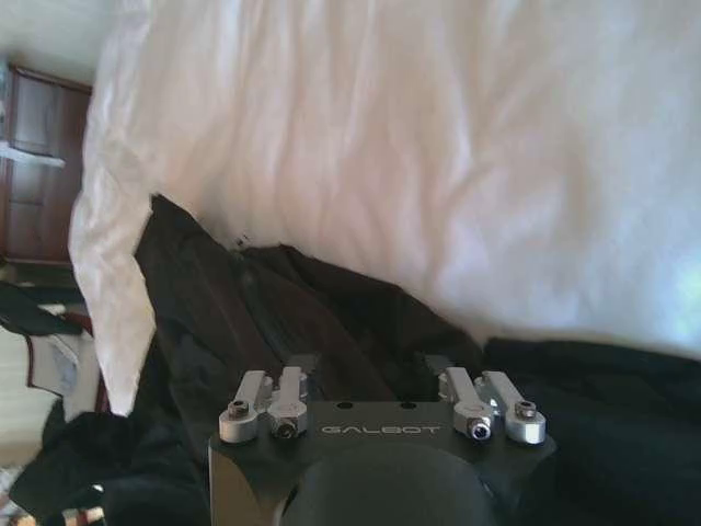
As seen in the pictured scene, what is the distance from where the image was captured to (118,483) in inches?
15.55

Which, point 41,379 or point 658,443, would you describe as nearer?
point 658,443

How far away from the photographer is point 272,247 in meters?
0.363

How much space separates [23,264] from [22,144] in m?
0.763

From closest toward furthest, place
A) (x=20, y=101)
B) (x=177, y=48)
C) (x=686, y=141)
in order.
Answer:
1. (x=686, y=141)
2. (x=177, y=48)
3. (x=20, y=101)

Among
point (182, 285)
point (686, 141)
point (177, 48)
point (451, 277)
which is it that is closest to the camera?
point (686, 141)

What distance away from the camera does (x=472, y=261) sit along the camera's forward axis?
225mm

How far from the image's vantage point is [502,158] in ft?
0.697

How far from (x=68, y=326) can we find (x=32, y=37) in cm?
184.5

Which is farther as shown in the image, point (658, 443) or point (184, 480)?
point (184, 480)

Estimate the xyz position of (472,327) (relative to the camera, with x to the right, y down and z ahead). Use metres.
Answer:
(0.067, 0.032, 0.227)

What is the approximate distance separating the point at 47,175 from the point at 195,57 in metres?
2.608

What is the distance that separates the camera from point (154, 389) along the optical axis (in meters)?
0.468

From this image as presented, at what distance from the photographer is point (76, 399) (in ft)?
9.969

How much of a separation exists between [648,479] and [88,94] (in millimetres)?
3099

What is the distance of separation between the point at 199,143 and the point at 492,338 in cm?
46.8

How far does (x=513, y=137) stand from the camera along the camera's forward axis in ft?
0.682

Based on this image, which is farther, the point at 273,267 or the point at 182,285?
the point at 182,285

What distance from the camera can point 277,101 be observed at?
0.396 metres

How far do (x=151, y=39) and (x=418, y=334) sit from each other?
0.851m

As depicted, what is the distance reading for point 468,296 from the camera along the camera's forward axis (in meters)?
0.228

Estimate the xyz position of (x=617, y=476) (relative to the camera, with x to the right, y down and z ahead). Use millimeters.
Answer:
(107, 82, 166)

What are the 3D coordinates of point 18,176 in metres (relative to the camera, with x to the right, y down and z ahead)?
(-1.942, -0.531, 2.522)
